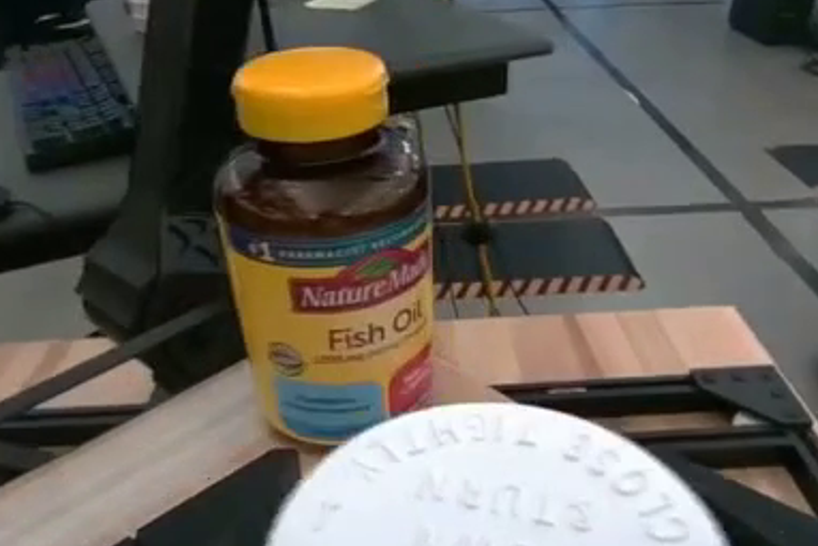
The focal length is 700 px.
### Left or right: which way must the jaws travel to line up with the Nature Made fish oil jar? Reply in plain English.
Left for the Nature Made fish oil jar.

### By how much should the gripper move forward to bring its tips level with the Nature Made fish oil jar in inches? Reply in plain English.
Still 4.4 inches.

